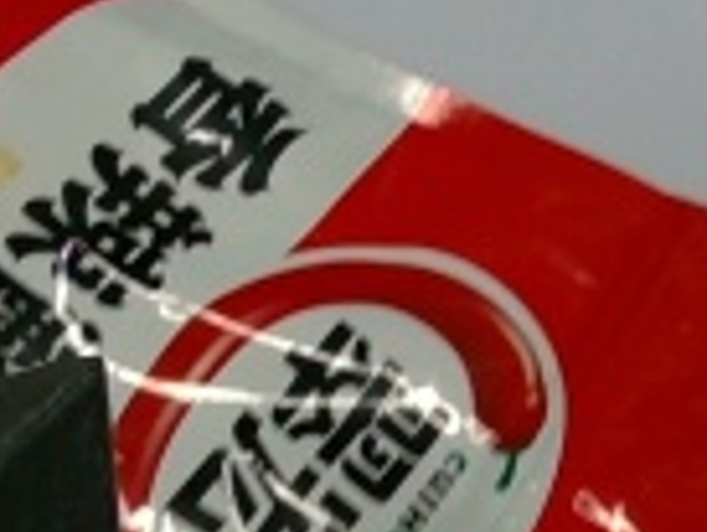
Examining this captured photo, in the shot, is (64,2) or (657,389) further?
(64,2)

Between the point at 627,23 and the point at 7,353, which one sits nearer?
the point at 7,353

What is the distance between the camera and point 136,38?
211mm

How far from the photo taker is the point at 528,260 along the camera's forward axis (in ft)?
0.626

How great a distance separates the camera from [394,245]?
0.633 feet

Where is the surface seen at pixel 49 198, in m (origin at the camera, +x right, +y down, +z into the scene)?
(-0.049, -0.011, 0.190)

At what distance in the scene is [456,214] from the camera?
0.650 ft

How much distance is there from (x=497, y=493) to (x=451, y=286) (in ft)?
0.132

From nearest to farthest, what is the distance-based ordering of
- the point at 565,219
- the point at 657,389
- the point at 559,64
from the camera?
1. the point at 657,389
2. the point at 565,219
3. the point at 559,64

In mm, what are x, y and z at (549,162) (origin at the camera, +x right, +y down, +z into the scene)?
(37, -19, 206)

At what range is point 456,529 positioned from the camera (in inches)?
6.15

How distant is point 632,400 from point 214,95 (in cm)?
9.3

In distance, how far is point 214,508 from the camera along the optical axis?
16.0 centimetres

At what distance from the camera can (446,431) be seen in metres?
0.169

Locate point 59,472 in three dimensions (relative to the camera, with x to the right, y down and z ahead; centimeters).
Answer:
(-2.1, 1.5, 8.4)

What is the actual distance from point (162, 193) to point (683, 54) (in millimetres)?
111

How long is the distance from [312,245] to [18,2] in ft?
0.229

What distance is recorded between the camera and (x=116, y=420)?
0.557ft

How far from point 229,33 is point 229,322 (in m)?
0.068

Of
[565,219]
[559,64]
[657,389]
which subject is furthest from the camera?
[559,64]

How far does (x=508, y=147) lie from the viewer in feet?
0.686

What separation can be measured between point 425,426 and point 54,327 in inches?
2.35
